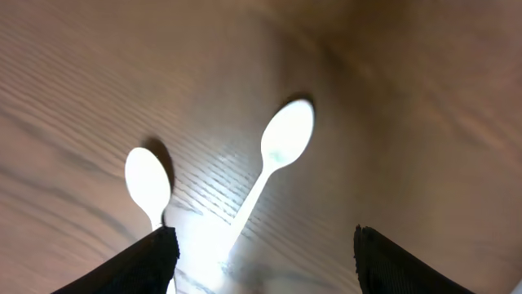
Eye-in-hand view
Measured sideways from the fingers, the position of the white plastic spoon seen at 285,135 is 2.0 centimetres to the right.
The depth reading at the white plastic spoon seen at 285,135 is 22.4 centimetres.
